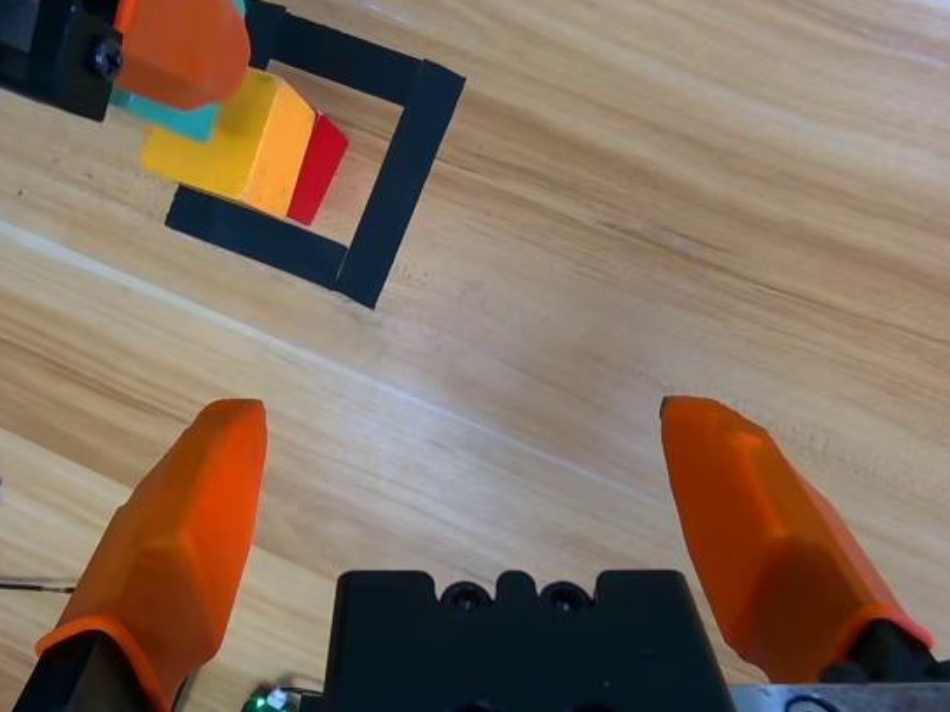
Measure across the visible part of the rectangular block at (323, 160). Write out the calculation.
True span ≈ 4.0 cm
Endpoints: (304, 222), (334, 125)
Apparent span = sqrt((334 - 304)^2 + (222 - 125)^2) = 102 px
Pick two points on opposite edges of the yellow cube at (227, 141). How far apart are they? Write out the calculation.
True span ≈ 4.0 cm
Endpoints: (210, 193), (252, 69)
Apparent span = sqrt((252 - 210)^2 + (193 - 69)^2) = 131 px
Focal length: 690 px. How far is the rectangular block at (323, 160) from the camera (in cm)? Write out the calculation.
Depth = focal length * true span / apparent span = 690 * 4.0 / 102 = 27.1 cm
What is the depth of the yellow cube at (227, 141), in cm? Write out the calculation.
Depth = focal length * true span / apparent span = 690 * 4.0 / 131 = 21.1 cm
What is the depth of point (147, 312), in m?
0.307
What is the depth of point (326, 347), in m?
0.298
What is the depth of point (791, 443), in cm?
27.7
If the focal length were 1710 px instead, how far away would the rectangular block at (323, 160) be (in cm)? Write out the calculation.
Depth = focal length * true span / apparent span = 1710 * 4.0 / 102 = 67.1 cm
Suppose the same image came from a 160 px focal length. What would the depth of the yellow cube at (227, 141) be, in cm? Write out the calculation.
Depth = focal length * true span / apparent span = 160 * 4.0 / 131 = 4.9 cm
